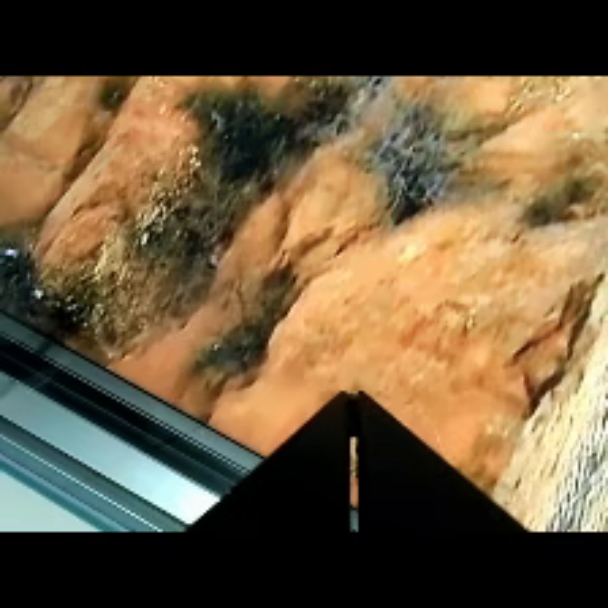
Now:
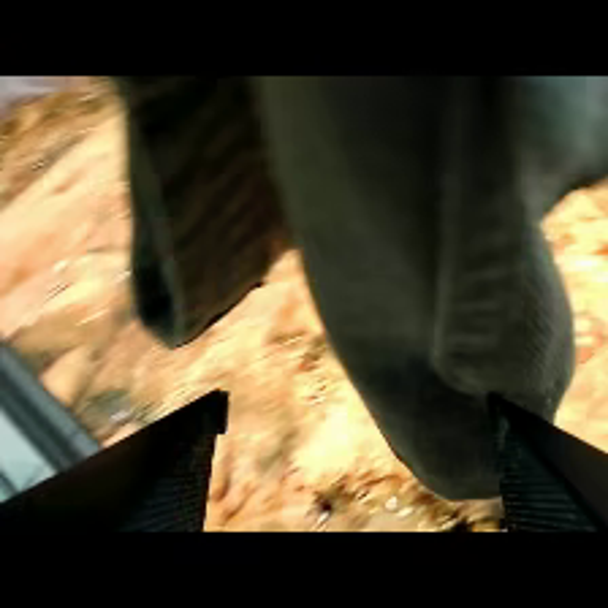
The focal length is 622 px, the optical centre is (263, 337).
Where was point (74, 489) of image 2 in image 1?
on the gripper
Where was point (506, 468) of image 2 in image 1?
on the gripper
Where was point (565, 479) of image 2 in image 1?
on the gripper
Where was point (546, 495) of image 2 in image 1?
on the gripper
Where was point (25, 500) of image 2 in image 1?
on the gripper
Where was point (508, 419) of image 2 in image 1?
on the gripper
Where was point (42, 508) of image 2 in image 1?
on the gripper
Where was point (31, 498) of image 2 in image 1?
on the gripper
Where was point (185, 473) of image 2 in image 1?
on the gripper
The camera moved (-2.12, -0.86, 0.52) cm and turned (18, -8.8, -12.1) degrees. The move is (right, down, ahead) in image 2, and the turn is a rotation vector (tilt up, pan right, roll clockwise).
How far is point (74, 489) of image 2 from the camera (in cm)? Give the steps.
Match in image 1: it moves with the camera, so can't triangulate
Depth by eye ≈ 11.1 cm
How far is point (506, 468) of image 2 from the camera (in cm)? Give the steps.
Match in image 1: it moves with the camera, so can't triangulate
Depth by eye ≈ 14.7 cm
